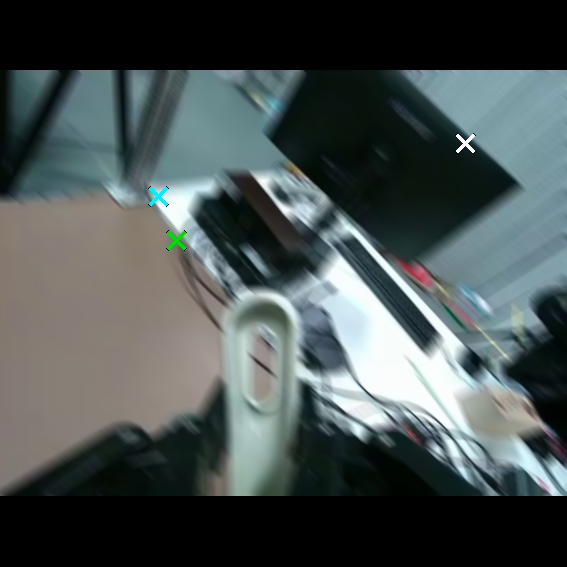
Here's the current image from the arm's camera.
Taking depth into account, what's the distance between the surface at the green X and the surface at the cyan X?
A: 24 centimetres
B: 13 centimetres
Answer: B: 13 centimetres
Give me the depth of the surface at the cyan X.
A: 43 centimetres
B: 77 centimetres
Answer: B: 77 centimetres
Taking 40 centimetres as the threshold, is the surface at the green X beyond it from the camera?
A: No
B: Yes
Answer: B: Yes
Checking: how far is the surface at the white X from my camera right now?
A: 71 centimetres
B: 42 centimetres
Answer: A: 71 centimetres
